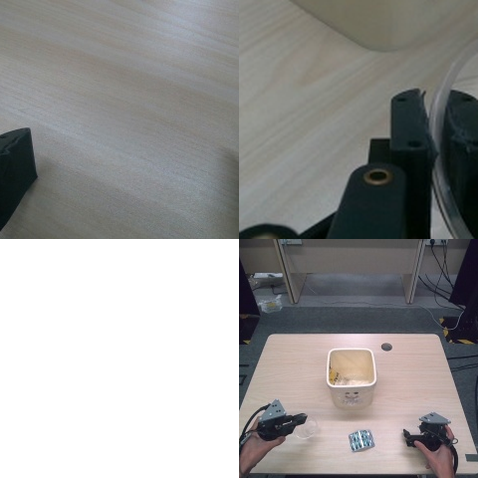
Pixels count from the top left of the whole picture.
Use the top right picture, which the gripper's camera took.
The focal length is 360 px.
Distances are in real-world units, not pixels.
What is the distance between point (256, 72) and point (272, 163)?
0.223ft

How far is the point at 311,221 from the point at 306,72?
0.323 ft

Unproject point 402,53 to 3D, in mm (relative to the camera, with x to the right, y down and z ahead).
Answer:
(31, -47, 247)

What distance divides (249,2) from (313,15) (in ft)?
0.171

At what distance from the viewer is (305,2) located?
263 mm

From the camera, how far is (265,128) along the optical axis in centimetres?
21.7

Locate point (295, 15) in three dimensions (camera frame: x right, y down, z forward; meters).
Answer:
(-0.047, -0.078, 0.270)

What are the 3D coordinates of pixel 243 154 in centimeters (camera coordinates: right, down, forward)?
(-6.3, 1.9, 20.8)

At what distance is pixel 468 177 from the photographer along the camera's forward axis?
78 millimetres

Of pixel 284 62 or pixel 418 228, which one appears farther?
pixel 284 62

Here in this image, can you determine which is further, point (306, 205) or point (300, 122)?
point (300, 122)

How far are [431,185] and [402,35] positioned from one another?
0.556ft

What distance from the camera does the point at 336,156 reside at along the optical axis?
8.08 inches

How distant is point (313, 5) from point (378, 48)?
2.32 inches

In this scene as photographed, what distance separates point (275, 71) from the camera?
24.0cm

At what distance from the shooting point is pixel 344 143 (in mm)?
209

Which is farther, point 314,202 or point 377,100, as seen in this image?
point 377,100

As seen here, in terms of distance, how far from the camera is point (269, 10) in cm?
27.4

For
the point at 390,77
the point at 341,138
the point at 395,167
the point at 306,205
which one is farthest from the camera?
the point at 390,77

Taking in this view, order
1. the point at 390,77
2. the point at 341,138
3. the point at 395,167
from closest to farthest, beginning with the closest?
1. the point at 395,167
2. the point at 341,138
3. the point at 390,77

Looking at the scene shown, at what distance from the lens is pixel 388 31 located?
22.9 cm

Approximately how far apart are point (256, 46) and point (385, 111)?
4.08 inches

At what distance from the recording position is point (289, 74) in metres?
0.239
